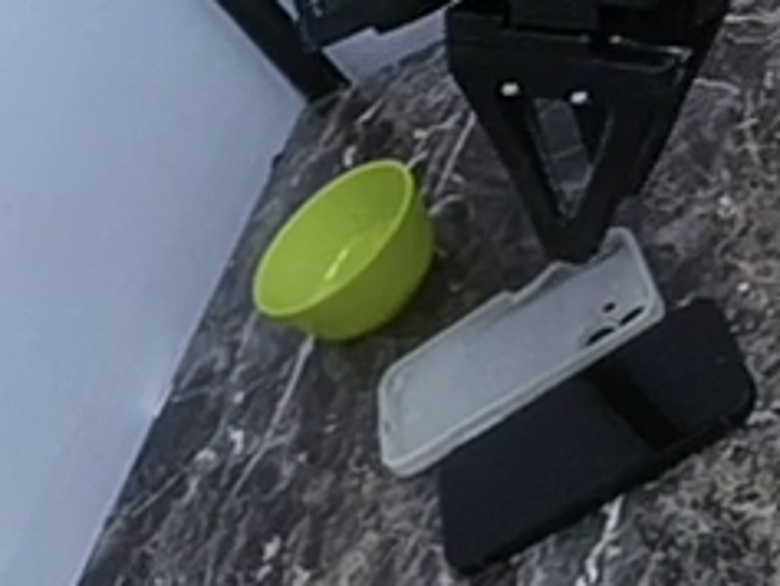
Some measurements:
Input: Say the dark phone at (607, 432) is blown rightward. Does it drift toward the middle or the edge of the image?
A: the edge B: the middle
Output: A
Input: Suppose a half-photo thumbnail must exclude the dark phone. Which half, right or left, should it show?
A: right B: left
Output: B
